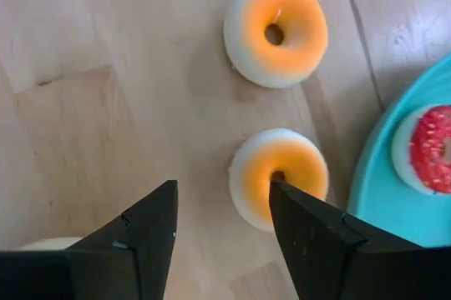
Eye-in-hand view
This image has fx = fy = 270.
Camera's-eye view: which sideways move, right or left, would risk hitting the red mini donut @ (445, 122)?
right
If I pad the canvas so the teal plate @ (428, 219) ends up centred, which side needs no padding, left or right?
left
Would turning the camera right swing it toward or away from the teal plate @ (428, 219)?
toward
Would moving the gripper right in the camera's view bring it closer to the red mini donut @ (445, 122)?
yes
